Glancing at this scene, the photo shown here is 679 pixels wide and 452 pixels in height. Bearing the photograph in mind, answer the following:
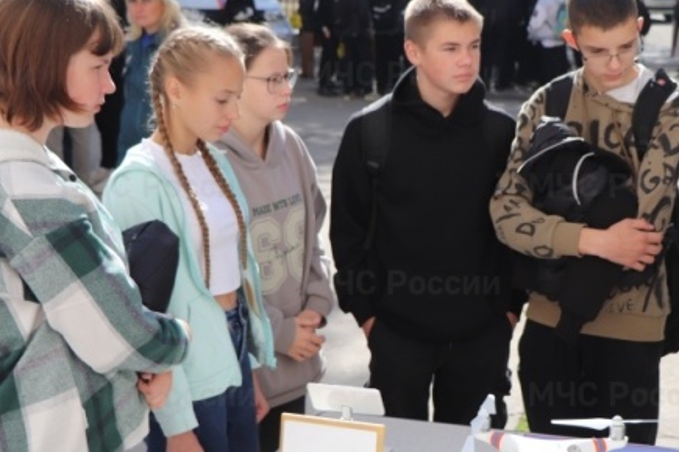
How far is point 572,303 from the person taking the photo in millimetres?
3182

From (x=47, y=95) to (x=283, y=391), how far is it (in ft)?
4.77

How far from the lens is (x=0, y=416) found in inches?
95.0

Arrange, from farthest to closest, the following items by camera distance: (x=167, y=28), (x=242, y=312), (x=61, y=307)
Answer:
1. (x=167, y=28)
2. (x=242, y=312)
3. (x=61, y=307)

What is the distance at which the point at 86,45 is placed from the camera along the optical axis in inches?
94.4

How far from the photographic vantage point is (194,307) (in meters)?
2.83

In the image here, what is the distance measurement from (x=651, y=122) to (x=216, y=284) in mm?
1250

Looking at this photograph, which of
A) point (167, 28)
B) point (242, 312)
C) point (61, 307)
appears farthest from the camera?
point (167, 28)

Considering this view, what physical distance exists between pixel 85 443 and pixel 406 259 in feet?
4.25

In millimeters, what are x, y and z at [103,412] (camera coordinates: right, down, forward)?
(-478, 380, 2504)

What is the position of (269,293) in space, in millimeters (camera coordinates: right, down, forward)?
(-198, 194, 3459)

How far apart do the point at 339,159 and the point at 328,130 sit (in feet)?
31.5

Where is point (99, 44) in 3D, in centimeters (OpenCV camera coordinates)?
(-47, -36, 242)

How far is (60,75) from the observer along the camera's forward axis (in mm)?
2374

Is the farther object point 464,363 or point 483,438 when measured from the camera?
point 464,363

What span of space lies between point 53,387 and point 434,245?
53.7 inches

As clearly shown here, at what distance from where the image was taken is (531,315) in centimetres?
339

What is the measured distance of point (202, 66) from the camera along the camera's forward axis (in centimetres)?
288

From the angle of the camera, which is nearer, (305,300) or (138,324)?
(138,324)

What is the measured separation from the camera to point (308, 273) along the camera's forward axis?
3593 mm

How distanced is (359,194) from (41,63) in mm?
1359

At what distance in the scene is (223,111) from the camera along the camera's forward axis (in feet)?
9.63
